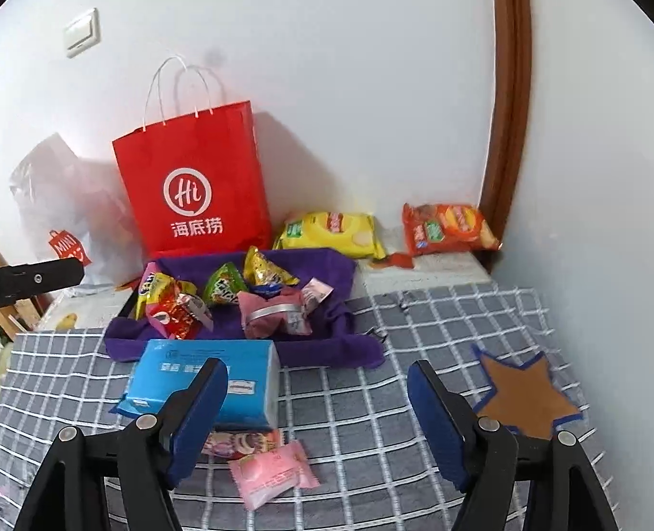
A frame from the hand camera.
<question>What's the z-distance of point (467, 182) from the camera in inches? Roughly is fine. Number only.</question>
<answer>22</answer>
<question>am i right that the purple cloth-lined tray seen at (312, 261) is further from camera than the flat printed packet seen at (240, 442)
Reply YES or NO.</question>
<answer>YES</answer>
<question>At what distance from the camera does the pink snack packet seen at (271, 473) appear in inches? Roughly is fine. Number only.</question>
<answer>8</answer>
<question>If I'm looking through this camera, how far away is point (482, 350) in inches? Roughly is fine. Number only.</question>
<answer>13</answer>
